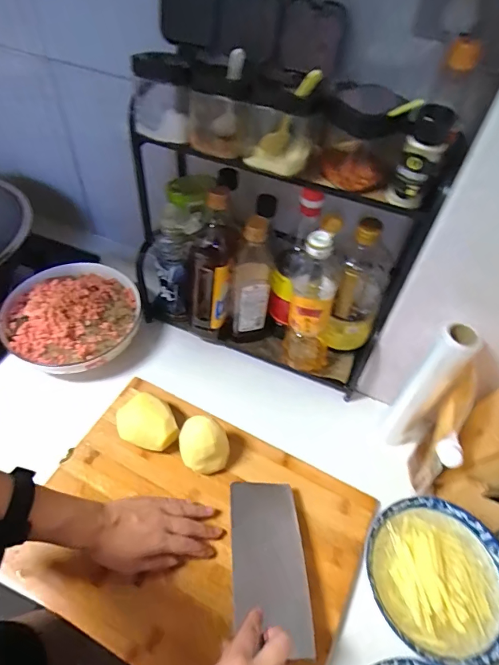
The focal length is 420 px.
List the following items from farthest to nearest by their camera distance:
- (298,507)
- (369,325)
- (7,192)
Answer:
(7,192), (369,325), (298,507)

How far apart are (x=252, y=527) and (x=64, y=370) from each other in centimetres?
36.7

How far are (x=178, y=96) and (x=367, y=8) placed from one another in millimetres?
226

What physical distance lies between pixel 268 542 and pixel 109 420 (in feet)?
0.95

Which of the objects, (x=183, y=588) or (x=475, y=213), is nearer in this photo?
(x=475, y=213)

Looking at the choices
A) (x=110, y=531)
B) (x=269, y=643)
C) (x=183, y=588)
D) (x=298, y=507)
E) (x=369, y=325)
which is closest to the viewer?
(x=269, y=643)

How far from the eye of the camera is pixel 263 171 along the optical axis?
0.51m

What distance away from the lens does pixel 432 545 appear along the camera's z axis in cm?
52.5

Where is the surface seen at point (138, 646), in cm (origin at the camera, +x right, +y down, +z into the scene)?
(-12.6, 35.6, 47.7)

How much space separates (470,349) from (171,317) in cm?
48.8

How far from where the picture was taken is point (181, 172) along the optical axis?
2.238 feet

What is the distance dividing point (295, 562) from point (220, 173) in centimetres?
53.7

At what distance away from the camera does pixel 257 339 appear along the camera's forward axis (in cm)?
77.1

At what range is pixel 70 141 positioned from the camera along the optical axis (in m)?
1.03

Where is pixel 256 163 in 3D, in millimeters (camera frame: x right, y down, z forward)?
(8, -200, 497)

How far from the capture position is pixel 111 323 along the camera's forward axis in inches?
27.43

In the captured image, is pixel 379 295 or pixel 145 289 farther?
pixel 145 289

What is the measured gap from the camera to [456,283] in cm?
46.9

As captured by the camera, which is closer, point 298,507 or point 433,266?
point 433,266

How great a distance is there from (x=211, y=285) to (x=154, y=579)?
0.41m

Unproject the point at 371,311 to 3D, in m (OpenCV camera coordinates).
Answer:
(0.188, -0.033, 0.651)

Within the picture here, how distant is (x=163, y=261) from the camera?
0.66 m

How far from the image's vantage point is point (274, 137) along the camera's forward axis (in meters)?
0.50
